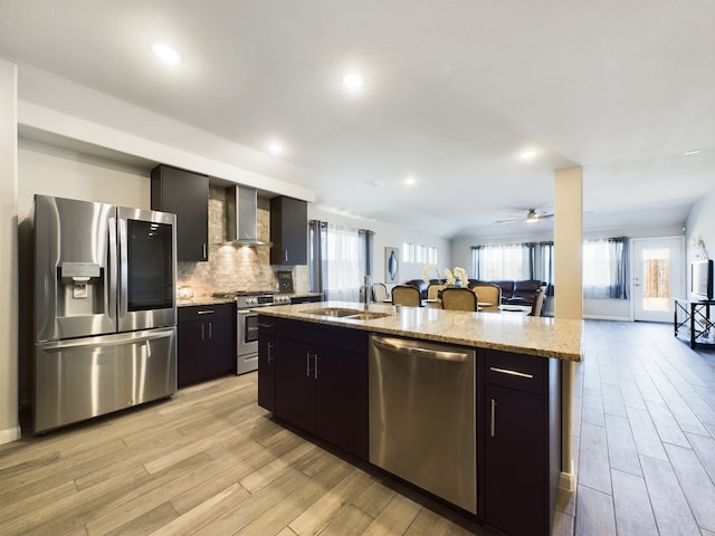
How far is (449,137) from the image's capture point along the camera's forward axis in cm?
335

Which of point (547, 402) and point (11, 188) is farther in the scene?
point (11, 188)

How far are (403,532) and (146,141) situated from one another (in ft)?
12.8

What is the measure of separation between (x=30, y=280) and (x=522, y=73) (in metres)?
4.34

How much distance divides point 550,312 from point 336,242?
6.34 meters

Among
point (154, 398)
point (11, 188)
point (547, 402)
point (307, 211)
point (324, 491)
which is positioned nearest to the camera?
point (547, 402)

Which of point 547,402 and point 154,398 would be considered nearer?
point 547,402

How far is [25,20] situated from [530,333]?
136 inches

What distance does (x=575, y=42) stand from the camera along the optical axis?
1.93m

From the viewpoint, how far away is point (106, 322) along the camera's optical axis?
2.59 metres

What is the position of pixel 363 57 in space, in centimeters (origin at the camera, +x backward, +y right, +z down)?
(-208, 4, -145)

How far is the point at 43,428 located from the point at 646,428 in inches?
187

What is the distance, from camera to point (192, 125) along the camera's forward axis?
10.2ft

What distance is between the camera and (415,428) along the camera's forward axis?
1673mm

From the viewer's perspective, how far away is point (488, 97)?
2566 millimetres

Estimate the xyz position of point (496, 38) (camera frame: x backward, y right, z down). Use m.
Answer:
(-1.91, 0.87, -1.44)

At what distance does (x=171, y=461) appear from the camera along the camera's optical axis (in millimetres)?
2029

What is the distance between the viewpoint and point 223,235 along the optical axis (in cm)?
427

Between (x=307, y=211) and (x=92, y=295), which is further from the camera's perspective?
(x=307, y=211)

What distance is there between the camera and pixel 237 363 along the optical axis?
12.2 ft

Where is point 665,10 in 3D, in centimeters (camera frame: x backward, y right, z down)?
(-168, 171, -143)

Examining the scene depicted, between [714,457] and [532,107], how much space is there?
2.93 meters

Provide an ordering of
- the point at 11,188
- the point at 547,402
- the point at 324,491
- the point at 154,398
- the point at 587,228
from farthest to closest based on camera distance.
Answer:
1. the point at 587,228
2. the point at 154,398
3. the point at 11,188
4. the point at 324,491
5. the point at 547,402
